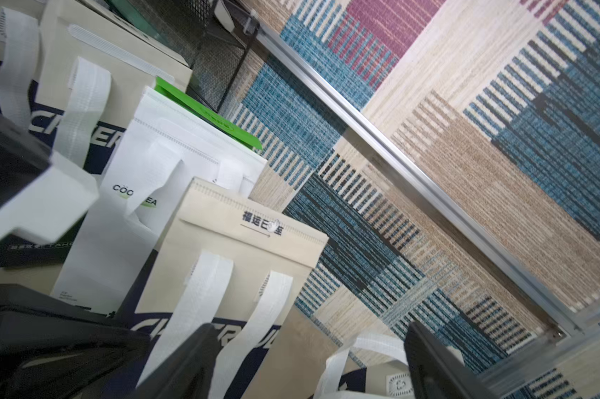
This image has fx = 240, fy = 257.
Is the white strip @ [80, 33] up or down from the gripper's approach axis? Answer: up
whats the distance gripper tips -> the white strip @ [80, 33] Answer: 0.303 metres
